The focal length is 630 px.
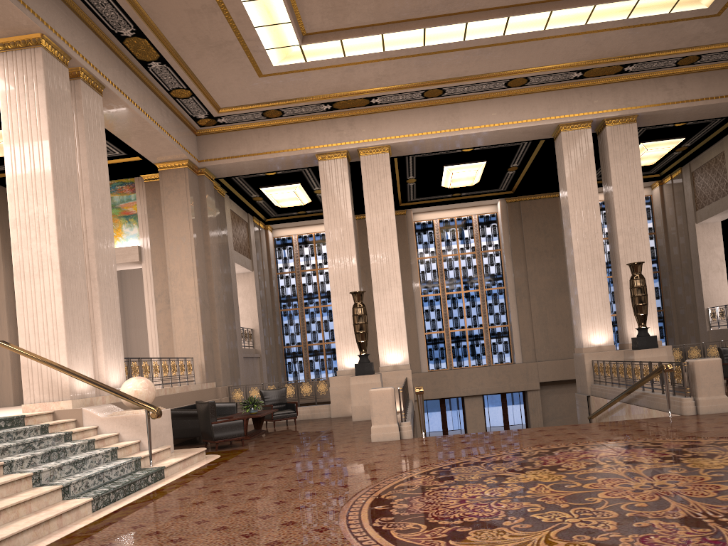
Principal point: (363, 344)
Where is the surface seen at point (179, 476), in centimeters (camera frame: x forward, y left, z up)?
(800, 236, -168)

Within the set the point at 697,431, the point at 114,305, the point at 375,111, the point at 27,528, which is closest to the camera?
the point at 27,528

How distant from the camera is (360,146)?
49.0 ft

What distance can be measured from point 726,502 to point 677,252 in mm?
18020

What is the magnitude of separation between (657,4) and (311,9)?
642cm

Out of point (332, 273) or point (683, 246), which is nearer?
point (332, 273)

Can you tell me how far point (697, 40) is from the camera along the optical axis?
43.3 feet

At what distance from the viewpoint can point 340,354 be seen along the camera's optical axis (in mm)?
15042

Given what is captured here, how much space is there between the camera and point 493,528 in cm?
439

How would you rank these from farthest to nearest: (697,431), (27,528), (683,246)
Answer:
(683,246) → (697,431) → (27,528)

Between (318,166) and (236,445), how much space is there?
821cm

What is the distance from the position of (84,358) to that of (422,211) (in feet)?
49.6

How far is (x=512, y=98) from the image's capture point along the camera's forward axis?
14654mm

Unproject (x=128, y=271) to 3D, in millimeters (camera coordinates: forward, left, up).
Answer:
(23200, 8729, 2729)

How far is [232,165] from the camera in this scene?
50.4ft

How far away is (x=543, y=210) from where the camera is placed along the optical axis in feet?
69.9

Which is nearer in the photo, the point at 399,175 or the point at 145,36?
the point at 145,36

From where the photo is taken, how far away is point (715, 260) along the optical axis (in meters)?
18.9

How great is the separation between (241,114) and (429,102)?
14.4 feet

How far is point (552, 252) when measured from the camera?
2125cm

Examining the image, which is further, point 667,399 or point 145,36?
point 145,36

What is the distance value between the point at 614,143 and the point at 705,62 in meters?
2.55

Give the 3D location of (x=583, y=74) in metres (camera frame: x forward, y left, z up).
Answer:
(14.12, -4.94, 6.10)
